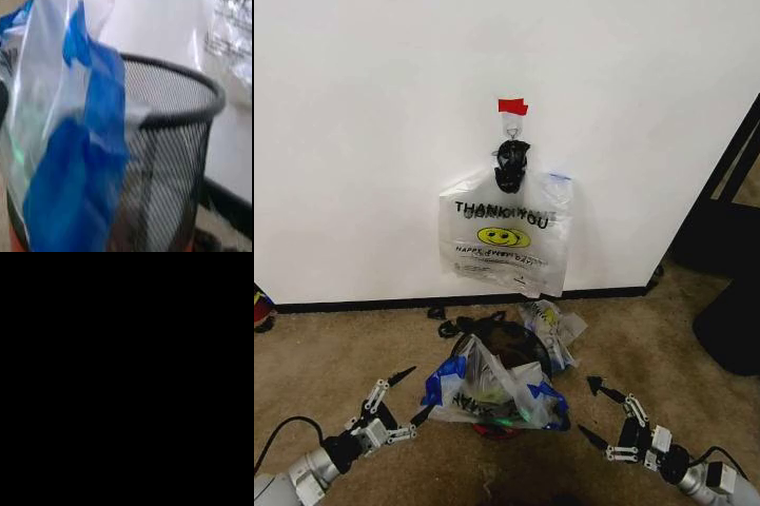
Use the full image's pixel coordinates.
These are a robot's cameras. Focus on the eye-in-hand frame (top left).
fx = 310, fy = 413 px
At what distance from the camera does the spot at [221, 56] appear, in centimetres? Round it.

54 cm

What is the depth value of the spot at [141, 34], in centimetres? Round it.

77 cm

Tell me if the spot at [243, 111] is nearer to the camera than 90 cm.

yep

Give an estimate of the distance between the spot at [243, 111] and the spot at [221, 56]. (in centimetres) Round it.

9 cm

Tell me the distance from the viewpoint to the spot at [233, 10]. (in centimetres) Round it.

53 cm

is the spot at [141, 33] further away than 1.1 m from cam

nope

